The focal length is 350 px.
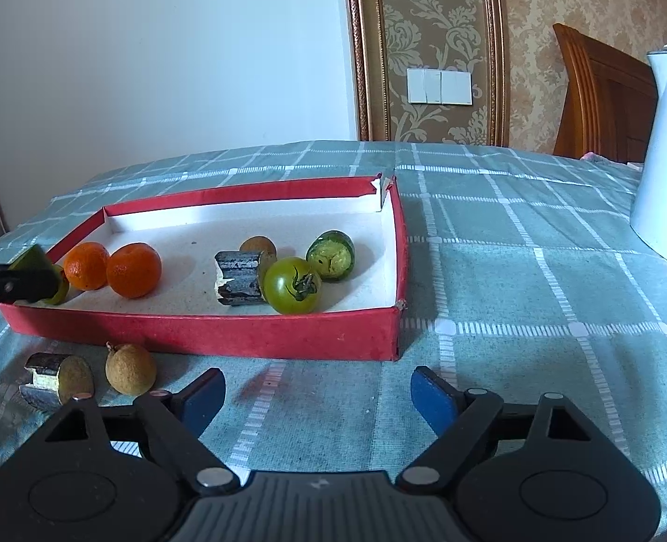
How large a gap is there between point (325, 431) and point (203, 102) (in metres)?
0.891

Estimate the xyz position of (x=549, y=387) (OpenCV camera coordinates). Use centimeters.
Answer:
(11.0, 5.7, 14.6)

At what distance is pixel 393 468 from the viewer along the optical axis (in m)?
0.123

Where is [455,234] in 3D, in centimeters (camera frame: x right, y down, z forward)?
(10.4, -3.2, 28.6)

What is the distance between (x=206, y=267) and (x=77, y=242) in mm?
172

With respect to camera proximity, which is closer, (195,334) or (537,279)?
(195,334)

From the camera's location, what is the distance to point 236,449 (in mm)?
133

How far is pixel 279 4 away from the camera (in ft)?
2.236

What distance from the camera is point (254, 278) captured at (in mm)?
200

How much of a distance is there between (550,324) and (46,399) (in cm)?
29.1

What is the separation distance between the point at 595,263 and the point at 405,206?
0.190 metres

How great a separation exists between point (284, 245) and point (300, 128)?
680 mm

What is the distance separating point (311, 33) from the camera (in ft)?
2.407

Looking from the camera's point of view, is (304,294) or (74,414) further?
(304,294)

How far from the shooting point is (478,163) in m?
0.465

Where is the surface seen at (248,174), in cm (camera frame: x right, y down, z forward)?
(-12.0, -13.9, 47.8)

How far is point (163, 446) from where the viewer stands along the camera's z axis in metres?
0.061

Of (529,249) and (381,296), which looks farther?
(529,249)

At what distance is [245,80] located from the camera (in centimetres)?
77.9

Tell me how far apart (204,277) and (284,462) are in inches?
6.38

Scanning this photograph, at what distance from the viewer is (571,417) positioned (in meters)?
0.069

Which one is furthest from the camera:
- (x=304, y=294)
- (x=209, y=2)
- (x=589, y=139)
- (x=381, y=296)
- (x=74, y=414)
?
(x=589, y=139)

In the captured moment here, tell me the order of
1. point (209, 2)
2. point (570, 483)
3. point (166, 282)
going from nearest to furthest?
point (570, 483) → point (166, 282) → point (209, 2)
